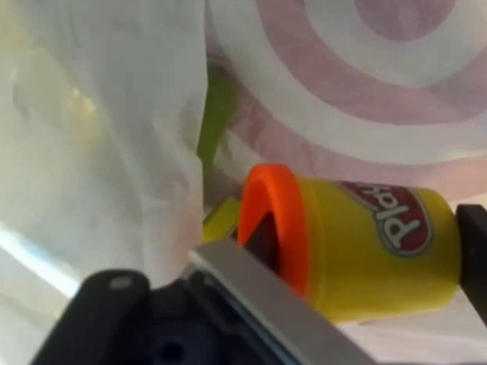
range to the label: 16 cm
